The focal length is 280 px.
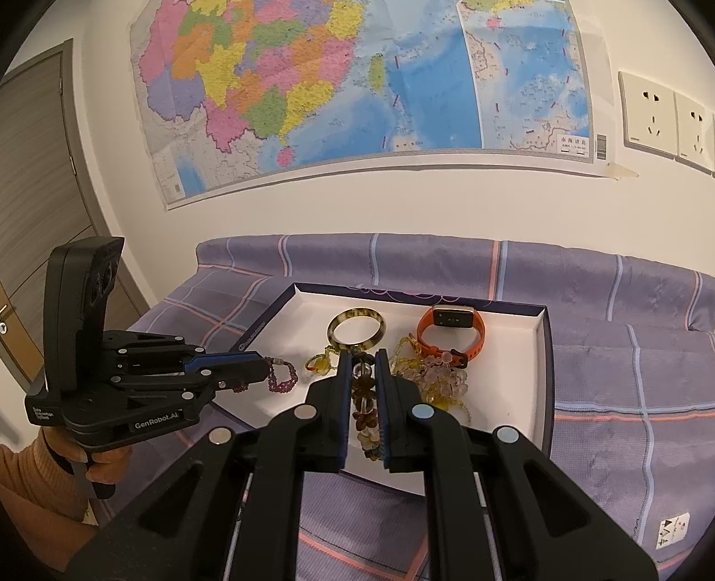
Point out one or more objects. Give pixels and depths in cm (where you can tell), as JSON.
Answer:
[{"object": "purple checked cloth", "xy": [629, 358]}, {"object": "white-lined box tray", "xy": [516, 381], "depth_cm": 20.1}, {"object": "purple bead bracelet", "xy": [284, 379]}, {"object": "green-brown bangle", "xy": [356, 334]}, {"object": "door", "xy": [38, 178]}, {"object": "orange watch", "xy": [451, 329], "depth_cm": 26.8}]

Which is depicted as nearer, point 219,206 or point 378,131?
point 378,131

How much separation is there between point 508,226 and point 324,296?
9.60 inches

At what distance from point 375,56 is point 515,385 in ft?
1.208

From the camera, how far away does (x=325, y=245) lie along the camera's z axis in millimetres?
419

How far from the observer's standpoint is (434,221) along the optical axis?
13.33 inches

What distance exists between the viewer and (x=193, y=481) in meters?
0.047

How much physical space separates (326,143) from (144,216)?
33.52 inches

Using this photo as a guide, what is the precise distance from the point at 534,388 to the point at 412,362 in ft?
0.370

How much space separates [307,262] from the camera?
44.7 centimetres

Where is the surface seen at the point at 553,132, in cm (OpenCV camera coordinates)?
(20.8, -16.7, 20.3)

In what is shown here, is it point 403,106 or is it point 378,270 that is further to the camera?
point 378,270

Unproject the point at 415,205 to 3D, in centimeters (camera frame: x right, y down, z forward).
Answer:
(7.4, -11.0, 33.8)

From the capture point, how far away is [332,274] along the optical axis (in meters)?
0.432

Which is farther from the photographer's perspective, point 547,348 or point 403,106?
point 403,106

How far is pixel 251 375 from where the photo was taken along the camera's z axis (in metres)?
0.182

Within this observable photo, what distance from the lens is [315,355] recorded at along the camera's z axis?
28.2cm

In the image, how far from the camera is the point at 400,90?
252 millimetres
